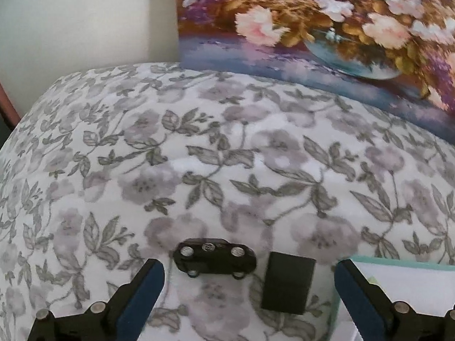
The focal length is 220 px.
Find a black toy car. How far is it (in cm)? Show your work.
Location: (215, 261)
Edge pixels: (171, 256), (256, 260)
Apparent span = √((256 - 171)² + (260 - 256)²) = 85 px
True span ≈ 7.4 cm
Distance = focal length · true span / apparent span = 220 · 7.4 / 85 = 19.2 cm
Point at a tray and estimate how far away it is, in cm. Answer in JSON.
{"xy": [411, 266], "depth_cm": 17.7}
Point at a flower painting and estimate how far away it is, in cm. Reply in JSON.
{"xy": [339, 25], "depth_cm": 23.2}
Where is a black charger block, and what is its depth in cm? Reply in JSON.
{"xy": [287, 286], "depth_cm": 17.0}
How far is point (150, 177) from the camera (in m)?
0.244
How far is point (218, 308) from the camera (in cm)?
18.4
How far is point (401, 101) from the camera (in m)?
0.288
